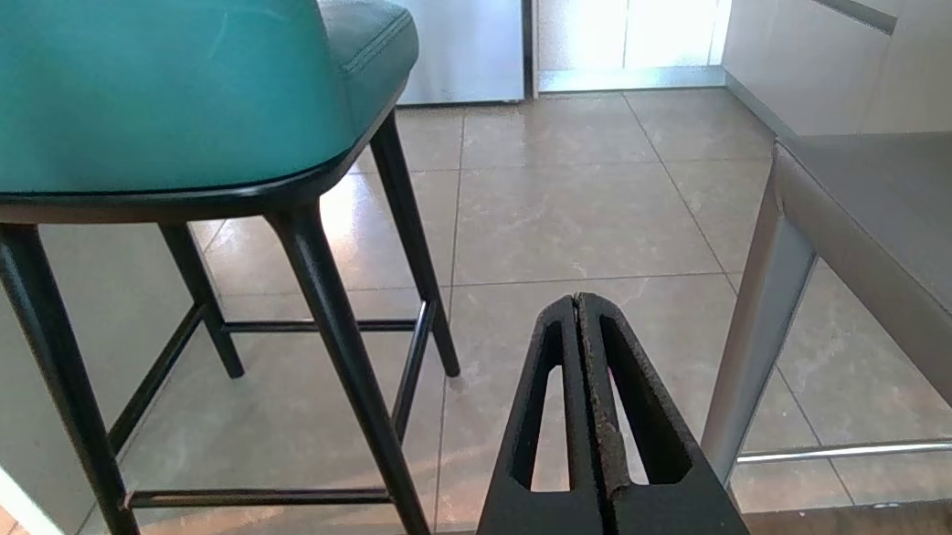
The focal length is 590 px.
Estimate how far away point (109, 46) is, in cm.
36.3
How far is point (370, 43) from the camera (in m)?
0.549
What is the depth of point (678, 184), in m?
1.689
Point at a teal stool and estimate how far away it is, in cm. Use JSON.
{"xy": [153, 90], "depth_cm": 38.7}
